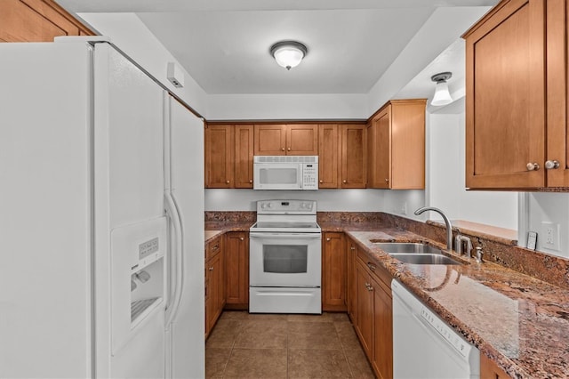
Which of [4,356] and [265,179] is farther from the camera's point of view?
[265,179]

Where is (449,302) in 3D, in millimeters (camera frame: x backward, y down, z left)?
(-1197, 448, -658)

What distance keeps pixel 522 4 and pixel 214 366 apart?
9.39ft

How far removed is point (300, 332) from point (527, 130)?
8.35 feet

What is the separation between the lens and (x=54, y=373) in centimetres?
85

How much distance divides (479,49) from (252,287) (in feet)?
9.67

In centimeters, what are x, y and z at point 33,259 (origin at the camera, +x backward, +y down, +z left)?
(-85, 20, 71)

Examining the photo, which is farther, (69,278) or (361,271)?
(361,271)

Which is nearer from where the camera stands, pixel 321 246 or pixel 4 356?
pixel 4 356

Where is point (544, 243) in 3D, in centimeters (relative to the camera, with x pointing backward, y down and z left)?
(-143, 26, -124)

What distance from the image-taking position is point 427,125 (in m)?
2.79

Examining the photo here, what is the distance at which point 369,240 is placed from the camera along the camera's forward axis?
266cm

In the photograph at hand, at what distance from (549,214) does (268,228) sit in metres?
2.53

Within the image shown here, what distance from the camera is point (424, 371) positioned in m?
1.30

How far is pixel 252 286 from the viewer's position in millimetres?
3393

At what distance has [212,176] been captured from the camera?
3.84m

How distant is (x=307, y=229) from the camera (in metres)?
3.37

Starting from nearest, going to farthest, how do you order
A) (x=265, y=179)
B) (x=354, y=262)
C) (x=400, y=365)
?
(x=400, y=365), (x=354, y=262), (x=265, y=179)

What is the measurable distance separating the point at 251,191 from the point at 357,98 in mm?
1841

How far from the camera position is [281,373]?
2307mm

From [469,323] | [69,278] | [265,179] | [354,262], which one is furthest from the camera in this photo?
[265,179]

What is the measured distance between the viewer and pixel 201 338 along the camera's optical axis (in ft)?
5.77

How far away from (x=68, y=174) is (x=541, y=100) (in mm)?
1570
